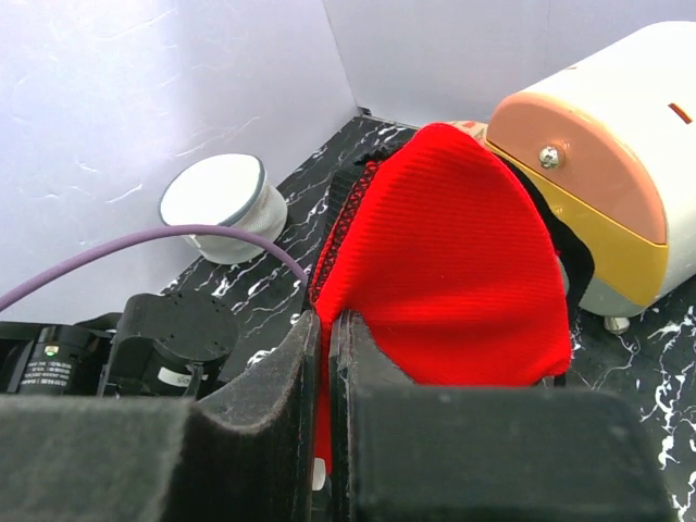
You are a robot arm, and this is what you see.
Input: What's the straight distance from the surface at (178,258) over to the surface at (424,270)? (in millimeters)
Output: 746
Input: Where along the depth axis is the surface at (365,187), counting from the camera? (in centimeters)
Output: 14.3
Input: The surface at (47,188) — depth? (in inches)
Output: 25.4
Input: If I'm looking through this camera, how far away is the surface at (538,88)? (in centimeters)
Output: 42.4
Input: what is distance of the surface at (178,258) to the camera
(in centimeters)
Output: 82.6
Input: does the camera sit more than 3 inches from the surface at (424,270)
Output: yes
